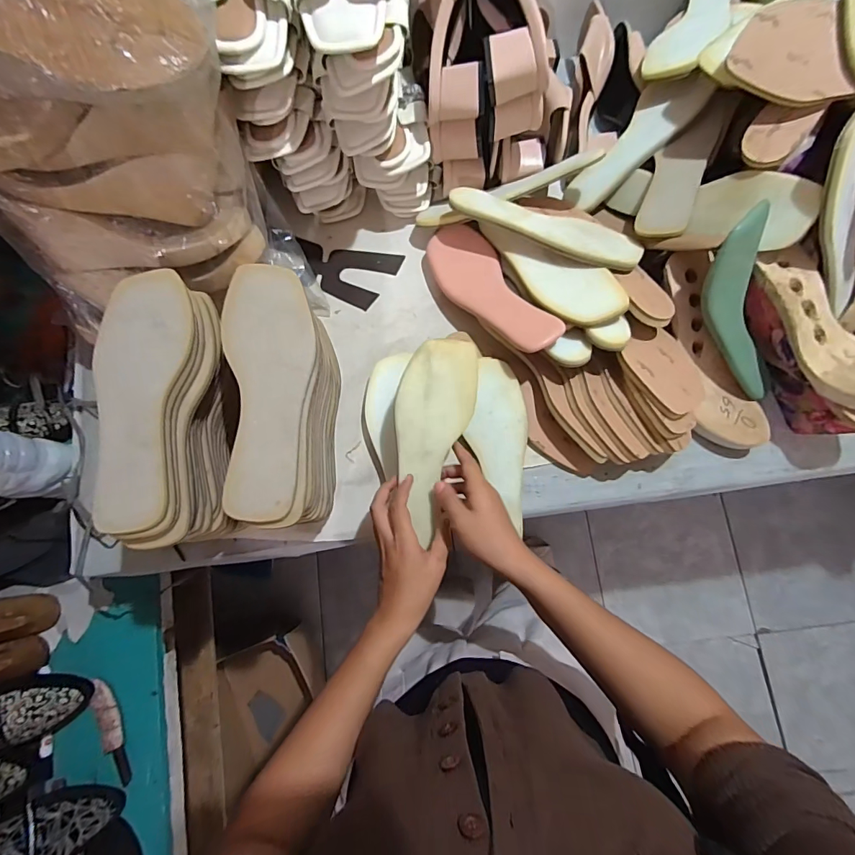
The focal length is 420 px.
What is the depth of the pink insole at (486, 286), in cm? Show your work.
Opposite edges: (435, 232), (545, 349)
Actual span ≈ 20.2 cm
Span in pixels = √((545 − 435)² + (349 − 232)²) = 161 px
Distance from the camera = focal length × actual span ÷ span in pixels = 420 × 20.2 ÷ 161 = 52.7 cm
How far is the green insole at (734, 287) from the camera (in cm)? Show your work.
Opposite edges: (760, 201), (755, 401)
Actual span ≈ 22.8 cm
Span in pixels = √((760 − 755)² + (401 − 201)²) = 200 px
Distance from the camera = focal length × actual span ÷ span in pixels = 420 × 22.8 ÷ 200 = 47.9 cm
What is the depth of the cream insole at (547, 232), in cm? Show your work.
Opposite edges: (455, 188), (639, 262)
Actual span ≈ 23.9 cm
Span in pixels = √((639 − 455)² + (262 − 188)²) = 198 px
Distance from the camera = focal length × actual span ÷ span in pixels = 420 × 23.9 ÷ 198 = 50.7 cm
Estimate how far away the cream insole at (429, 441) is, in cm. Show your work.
Opposite edges: (474, 342), (413, 530)
Actual span ≈ 21.5 cm
Span in pixels = √((474 − 413)² + (530 − 342)²) = 198 px
Distance from the camera = focal length × actual span ÷ span in pixels = 420 × 21.5 ÷ 198 = 45.6 cm
